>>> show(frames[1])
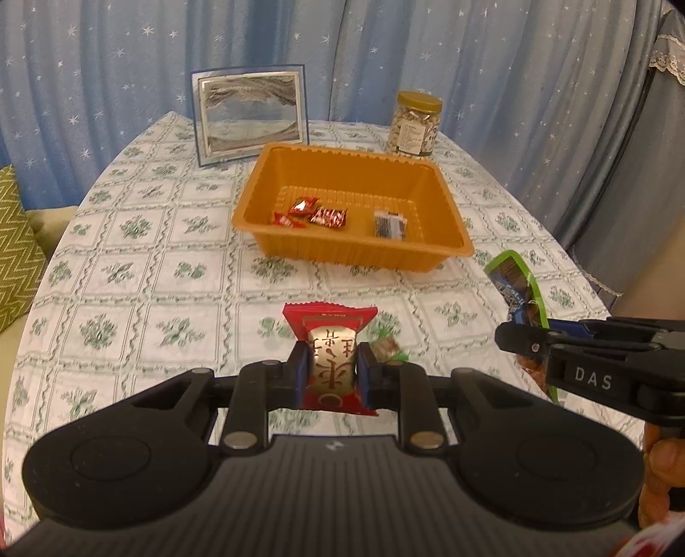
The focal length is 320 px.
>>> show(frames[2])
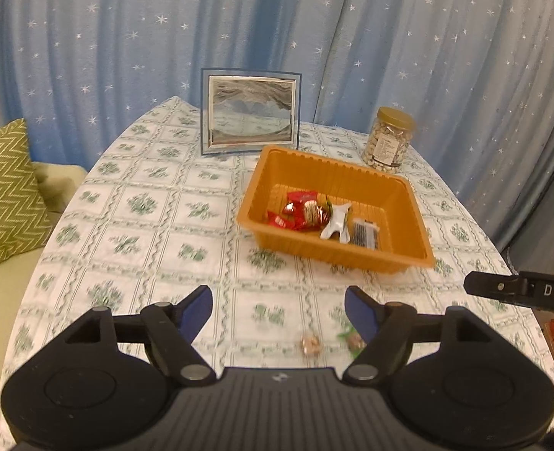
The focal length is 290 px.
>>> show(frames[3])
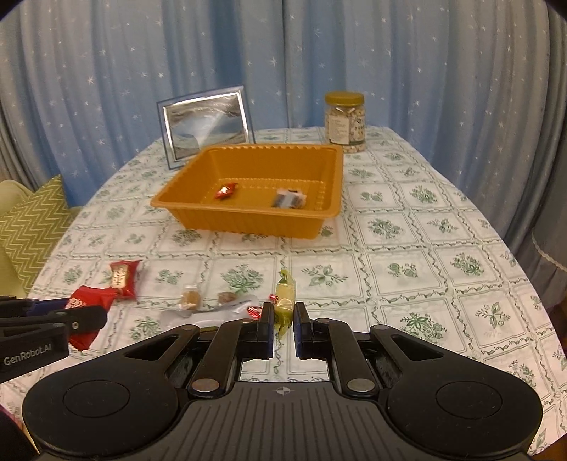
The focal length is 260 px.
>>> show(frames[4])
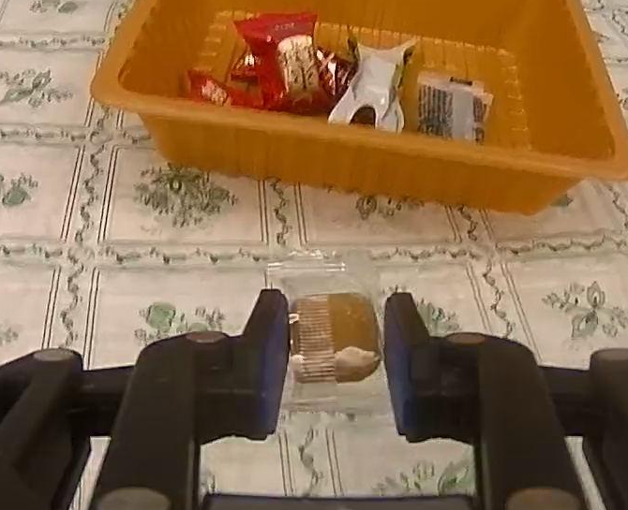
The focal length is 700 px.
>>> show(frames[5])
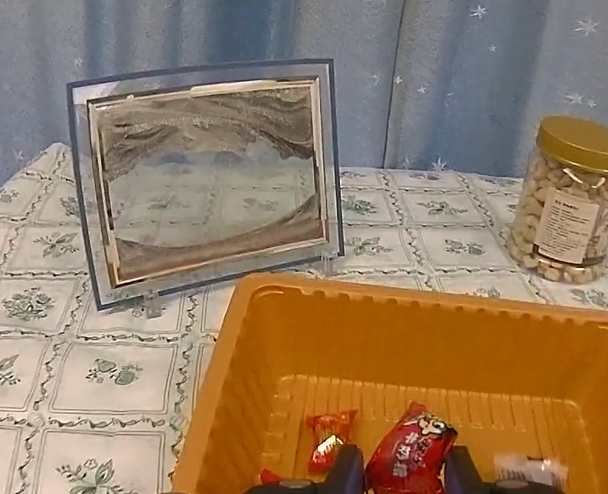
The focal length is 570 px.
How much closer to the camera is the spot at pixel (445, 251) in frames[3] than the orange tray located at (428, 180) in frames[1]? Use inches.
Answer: 5.8 inches
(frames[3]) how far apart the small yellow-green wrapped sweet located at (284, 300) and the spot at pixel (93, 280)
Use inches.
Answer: 13.7 inches
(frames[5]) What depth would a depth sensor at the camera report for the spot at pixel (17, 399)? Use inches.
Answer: 13.9 inches
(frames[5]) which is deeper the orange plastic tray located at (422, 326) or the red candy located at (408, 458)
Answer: the orange plastic tray
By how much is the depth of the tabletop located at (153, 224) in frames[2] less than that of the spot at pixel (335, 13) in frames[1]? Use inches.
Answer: 6.9 inches
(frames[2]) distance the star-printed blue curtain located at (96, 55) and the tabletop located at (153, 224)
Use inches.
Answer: 25.3 inches
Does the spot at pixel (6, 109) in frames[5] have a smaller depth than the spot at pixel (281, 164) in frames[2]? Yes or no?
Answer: no
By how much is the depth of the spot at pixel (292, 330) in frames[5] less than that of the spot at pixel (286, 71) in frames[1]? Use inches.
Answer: 5.2 inches
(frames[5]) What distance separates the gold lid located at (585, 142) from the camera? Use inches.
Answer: 18.0 inches
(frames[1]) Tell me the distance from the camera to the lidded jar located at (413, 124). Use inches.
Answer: 22.4 inches
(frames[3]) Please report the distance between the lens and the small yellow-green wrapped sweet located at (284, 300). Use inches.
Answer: 5.4 inches
